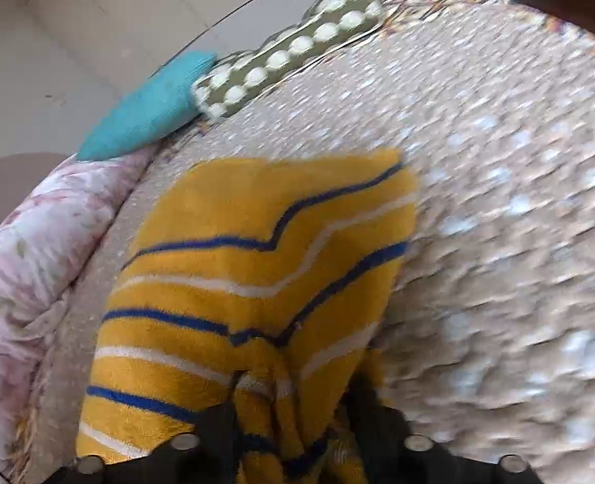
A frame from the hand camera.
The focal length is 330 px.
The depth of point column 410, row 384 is twelve centimetres.
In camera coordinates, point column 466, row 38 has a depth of thirty-one centimetres.
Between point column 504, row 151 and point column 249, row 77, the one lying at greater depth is point column 249, row 77.
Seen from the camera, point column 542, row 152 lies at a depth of fifteen centimetres.
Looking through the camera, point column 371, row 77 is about thirty-five centimetres away.
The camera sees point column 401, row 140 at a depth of twenty-four centimetres.
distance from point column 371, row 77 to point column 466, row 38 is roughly fourteen centimetres
